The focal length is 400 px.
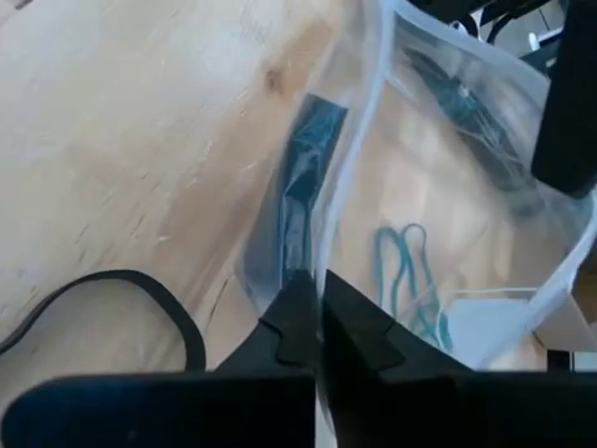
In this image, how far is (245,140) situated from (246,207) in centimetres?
3.7

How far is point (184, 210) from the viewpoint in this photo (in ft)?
0.590

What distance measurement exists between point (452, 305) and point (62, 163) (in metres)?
0.298

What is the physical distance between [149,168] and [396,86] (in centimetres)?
23.7

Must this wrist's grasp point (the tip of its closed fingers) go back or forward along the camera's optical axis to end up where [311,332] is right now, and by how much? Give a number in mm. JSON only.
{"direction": "back", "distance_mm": 39}

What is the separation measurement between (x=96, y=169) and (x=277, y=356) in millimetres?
128

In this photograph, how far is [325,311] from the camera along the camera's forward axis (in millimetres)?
83

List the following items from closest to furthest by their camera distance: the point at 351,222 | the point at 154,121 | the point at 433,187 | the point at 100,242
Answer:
1. the point at 100,242
2. the point at 154,121
3. the point at 351,222
4. the point at 433,187

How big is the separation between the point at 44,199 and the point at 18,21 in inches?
2.70

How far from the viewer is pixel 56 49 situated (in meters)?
0.152

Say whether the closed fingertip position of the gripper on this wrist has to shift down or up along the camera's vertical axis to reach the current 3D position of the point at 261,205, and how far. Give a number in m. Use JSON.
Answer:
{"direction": "up", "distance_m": 0.027}

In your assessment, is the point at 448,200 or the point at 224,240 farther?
the point at 448,200

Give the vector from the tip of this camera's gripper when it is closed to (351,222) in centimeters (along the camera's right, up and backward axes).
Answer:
(2.9, 1.9, -15.3)

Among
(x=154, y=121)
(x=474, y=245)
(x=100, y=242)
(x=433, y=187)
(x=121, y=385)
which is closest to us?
(x=121, y=385)

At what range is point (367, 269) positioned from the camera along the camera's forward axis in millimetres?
265

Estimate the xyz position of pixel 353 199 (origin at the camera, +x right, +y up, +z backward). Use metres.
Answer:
(0.036, 0.016, -0.270)

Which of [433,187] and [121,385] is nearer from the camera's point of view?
[121,385]

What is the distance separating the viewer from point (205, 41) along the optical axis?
205 millimetres

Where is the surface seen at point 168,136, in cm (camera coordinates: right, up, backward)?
(-5.9, 4.0, -18.0)

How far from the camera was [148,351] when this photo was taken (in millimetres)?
158

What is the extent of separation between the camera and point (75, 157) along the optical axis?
0.151 meters

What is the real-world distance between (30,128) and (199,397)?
0.148 metres

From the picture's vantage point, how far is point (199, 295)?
0.583 feet

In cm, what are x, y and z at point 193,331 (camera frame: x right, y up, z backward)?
(-4.6, -4.7, -17.2)

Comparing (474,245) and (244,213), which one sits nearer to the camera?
(244,213)

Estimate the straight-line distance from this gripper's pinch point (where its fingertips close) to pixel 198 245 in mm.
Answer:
88

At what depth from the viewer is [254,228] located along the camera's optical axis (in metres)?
0.206
